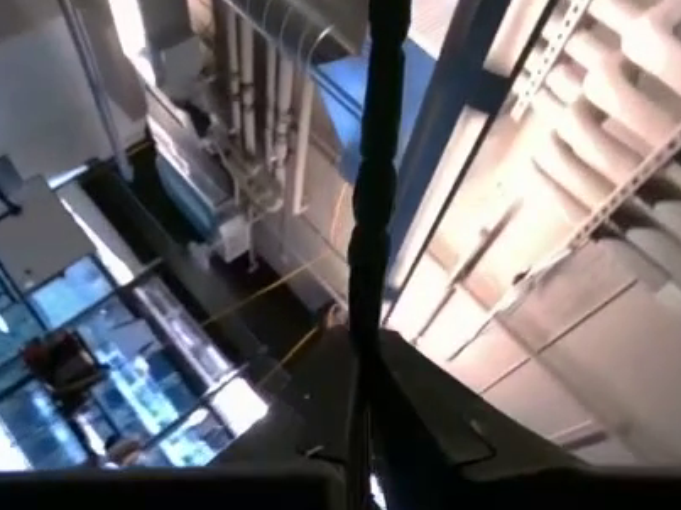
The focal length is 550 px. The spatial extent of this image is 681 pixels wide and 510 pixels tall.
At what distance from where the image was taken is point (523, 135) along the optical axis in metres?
2.38

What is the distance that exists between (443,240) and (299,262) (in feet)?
6.44

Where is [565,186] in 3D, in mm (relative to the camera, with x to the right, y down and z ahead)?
(745, -227, 1859)

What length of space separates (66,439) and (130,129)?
2.76 meters

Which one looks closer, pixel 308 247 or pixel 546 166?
pixel 546 166

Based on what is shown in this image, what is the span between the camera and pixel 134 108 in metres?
4.73

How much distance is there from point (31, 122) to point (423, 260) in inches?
131.15

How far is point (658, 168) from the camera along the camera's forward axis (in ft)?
4.96

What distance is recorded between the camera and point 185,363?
4822 mm

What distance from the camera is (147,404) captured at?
4.58 meters

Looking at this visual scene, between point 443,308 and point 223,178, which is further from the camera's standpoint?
point 223,178

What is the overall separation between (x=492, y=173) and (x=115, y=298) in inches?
145.45

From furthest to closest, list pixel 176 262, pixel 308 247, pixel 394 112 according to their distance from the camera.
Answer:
pixel 176 262 > pixel 308 247 > pixel 394 112

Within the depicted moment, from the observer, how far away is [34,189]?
5.10m

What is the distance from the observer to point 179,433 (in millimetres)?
4560

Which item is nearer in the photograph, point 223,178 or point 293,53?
point 293,53

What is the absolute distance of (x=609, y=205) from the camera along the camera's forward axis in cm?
169.2

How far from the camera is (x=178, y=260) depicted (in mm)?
5226

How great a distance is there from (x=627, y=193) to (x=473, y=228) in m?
1.42

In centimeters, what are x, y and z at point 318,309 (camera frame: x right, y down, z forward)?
(-21.6, 52.2, 518.6)

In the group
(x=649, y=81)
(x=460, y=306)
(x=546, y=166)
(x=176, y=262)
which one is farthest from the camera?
(x=176, y=262)

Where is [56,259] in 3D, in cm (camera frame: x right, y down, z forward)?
(-263.8, 4.0, 493.0)

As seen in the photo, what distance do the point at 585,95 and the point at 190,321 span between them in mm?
4083
